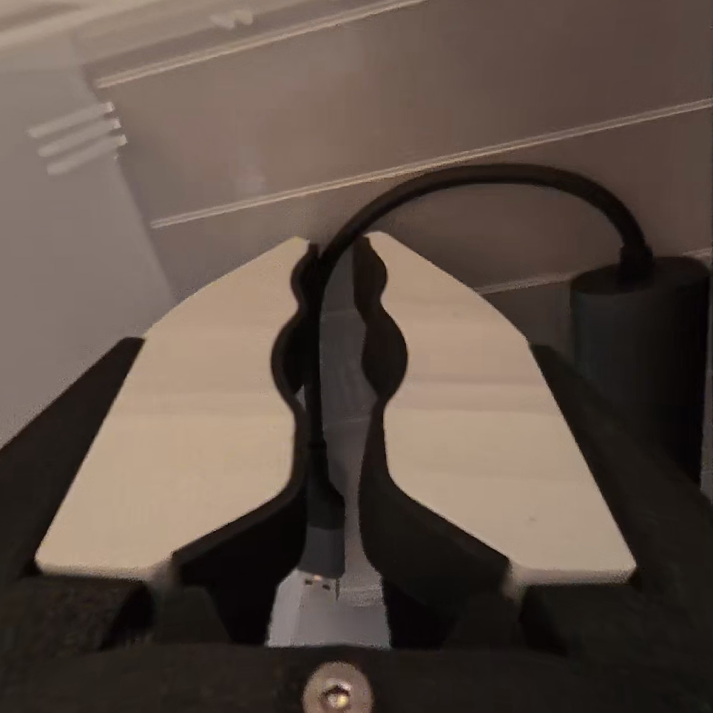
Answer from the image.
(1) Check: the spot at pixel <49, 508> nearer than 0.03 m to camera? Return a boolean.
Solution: False
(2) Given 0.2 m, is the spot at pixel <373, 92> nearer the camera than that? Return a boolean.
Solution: True
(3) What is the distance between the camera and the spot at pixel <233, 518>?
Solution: Approximately 0.07 m.
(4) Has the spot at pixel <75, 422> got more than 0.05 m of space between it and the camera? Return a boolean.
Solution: True
